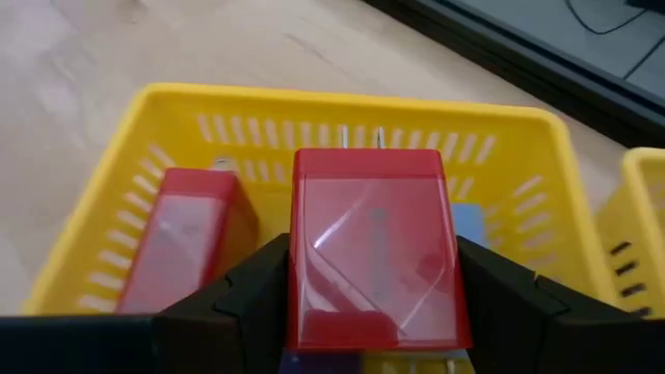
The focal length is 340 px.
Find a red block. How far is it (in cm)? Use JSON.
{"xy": [374, 244], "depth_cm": 8.3}
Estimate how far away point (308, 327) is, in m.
0.075
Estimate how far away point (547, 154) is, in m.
0.108
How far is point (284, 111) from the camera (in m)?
0.117
